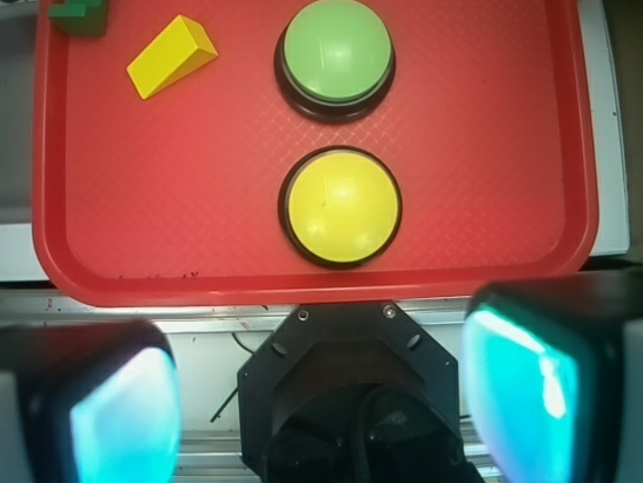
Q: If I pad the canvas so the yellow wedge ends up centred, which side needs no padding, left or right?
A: Right.
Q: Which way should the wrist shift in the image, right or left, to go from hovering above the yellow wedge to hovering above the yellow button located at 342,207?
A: Right.
